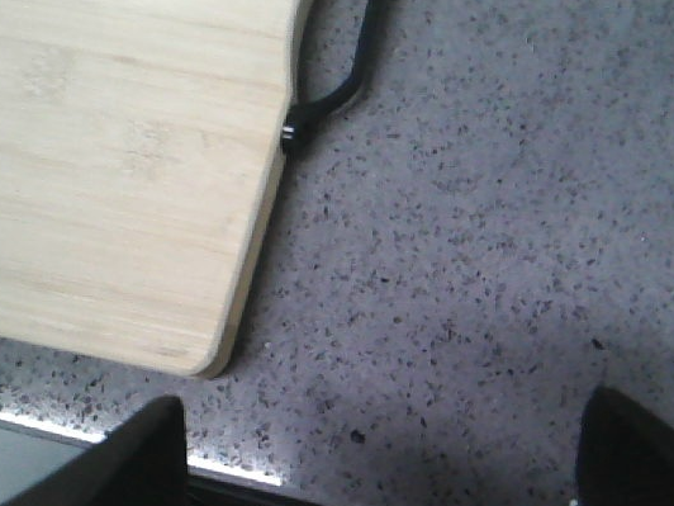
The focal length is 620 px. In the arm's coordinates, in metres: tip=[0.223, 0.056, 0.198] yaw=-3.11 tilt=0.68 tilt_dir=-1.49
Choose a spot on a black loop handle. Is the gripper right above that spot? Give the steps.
Black loop handle: pixel (303, 117)
Spot straight below the gripper: (406, 452)
Gap right in the picture ≈ -0.031 m
Gap up in the picture ≈ 0.109 m
Picture right, in the arm's axes = (cos(yaw), sin(yaw)) = (cos(-3.11), sin(-3.11)) = (-1.000, -0.032)
Picture up, in the arm's axes = (-sin(yaw), cos(yaw)) = (0.032, -1.000)
Move = gap right × picture right + gap up × picture up = -0.031 × (-1.000, -0.032) + 0.109 × (0.032, -1.000) = (0.034, -0.108) m
New position = tip + move = (0.223, 0.056) + (0.034, -0.108) = (0.257, -0.052) m
Length of the move = √(0.034² + (-0.108)²) = 0.113 m
Lined up (within 0.02 m)? 0.113 ≥ 0.02, so no
